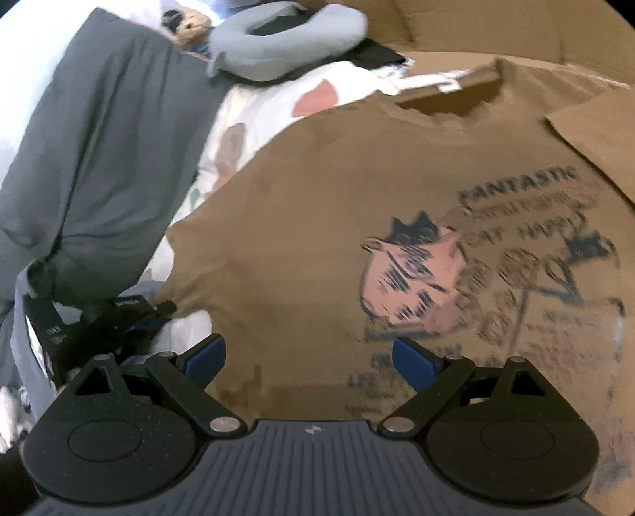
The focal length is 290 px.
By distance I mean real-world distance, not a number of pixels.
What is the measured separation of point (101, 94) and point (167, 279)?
37.4cm

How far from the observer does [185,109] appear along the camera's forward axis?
1.458 feet

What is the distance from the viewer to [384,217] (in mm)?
256

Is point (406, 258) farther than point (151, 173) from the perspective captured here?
No

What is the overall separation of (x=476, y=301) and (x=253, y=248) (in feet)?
0.754

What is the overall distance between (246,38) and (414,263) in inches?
18.57

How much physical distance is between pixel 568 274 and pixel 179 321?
1.316 ft

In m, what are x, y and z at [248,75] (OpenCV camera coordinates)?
(-0.115, -0.346, 0.432)

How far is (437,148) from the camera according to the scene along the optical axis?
260 mm

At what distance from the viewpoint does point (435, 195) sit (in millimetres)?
239

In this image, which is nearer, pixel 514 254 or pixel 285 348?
pixel 514 254

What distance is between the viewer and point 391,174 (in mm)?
275

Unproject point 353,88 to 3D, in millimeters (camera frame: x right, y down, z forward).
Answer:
(56, -255, 355)

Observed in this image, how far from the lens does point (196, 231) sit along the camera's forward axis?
1.343ft

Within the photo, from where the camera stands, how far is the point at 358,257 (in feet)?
0.817

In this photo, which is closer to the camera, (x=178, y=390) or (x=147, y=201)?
(x=178, y=390)

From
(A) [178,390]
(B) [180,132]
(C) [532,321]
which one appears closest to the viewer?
(A) [178,390]

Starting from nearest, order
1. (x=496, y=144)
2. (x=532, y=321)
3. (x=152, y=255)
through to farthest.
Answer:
(x=532, y=321) < (x=496, y=144) < (x=152, y=255)

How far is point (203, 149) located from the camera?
49.3 centimetres

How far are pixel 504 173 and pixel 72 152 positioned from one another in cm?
63.1

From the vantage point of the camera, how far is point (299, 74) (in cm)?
41.0

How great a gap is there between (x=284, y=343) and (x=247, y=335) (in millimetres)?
45

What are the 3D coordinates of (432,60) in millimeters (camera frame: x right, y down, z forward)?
(214, -379, 400)
